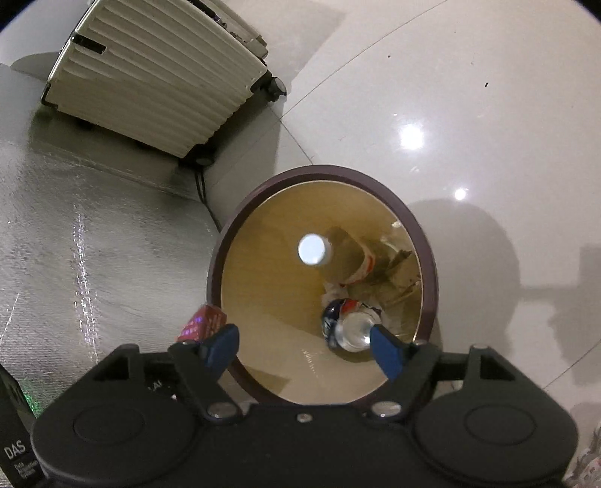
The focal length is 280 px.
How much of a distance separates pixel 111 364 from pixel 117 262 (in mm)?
381

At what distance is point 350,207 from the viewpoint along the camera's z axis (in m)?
0.293

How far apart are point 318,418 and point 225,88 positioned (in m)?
0.707

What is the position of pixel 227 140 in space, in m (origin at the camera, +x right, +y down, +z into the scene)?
(-0.227, -0.342, 0.722)

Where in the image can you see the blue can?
(348, 325)

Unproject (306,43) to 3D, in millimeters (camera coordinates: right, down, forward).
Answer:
(-2, -626, 628)

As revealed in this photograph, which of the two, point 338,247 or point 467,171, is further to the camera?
point 467,171

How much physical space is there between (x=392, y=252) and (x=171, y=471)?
1.326ft

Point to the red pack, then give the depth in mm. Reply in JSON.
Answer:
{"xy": [201, 323], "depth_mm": 216}

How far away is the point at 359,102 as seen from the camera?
530 mm

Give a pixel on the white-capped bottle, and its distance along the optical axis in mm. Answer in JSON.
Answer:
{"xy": [314, 250], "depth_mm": 286}

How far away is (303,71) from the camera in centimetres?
61.8

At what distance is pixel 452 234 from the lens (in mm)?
423

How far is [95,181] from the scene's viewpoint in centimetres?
40.6

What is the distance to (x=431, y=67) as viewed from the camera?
1.479ft

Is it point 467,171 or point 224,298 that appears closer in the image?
point 224,298

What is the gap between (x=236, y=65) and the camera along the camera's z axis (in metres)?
0.519

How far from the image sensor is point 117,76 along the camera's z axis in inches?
15.15

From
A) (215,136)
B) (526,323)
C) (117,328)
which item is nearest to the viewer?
(117,328)

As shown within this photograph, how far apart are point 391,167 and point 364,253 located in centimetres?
23.8

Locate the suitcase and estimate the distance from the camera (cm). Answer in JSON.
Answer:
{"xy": [158, 75], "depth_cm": 44.2}
